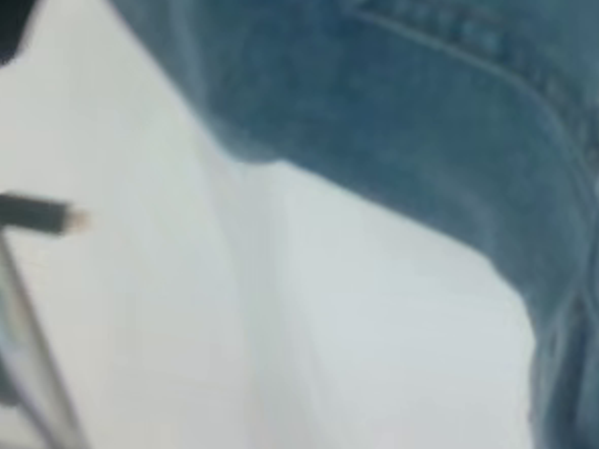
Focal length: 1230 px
As far as I can tell, pixel column 295, row 307 is 467 millimetres from the camera.
From the viewpoint of this photo, pixel column 398, row 356 is 405 millimetres away.
The camera is separated from pixel column 57, row 254 by 780 millimetres.
The image puts pixel column 411, row 281 at a depth of 376 millimetres.
From where the picture was taken, pixel column 281, row 285 is about 471 millimetres away.
The camera sees pixel column 362, row 372 at a depth of 437 millimetres.
The scene depth at pixel column 405, row 350 is 398 millimetres.
